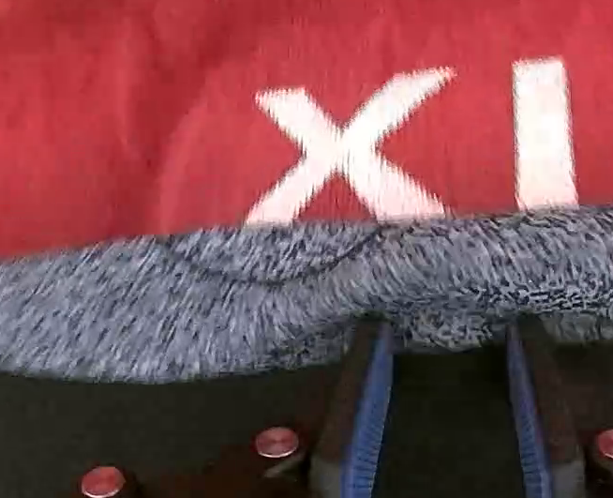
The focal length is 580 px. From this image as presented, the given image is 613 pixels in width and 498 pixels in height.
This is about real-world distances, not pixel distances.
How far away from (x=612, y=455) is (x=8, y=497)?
0.151 meters

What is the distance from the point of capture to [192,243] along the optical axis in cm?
13.9

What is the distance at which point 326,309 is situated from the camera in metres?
0.129

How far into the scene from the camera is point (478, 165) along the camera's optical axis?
0.130m

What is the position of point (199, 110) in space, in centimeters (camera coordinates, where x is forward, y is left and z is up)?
(16.0, 3.2, 3.8)

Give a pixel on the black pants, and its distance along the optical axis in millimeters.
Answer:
(70, 464), 138 millimeters

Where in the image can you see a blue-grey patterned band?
(162, 295)

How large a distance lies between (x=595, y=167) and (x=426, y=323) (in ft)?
0.179

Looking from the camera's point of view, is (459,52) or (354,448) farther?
(459,52)

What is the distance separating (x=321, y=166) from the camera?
143mm

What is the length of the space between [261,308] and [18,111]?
0.331 ft

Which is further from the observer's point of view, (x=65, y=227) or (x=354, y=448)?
(x=65, y=227)

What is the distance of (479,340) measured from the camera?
0.401ft

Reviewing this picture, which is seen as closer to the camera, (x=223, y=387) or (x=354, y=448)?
(x=354, y=448)

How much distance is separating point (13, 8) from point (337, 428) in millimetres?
126

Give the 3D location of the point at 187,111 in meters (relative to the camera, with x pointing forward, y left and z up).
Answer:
(0.162, 0.035, 0.038)

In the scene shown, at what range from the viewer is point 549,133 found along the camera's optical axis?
12.7 centimetres

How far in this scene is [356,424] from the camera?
8.8 cm

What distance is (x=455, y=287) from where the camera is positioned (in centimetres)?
12.0
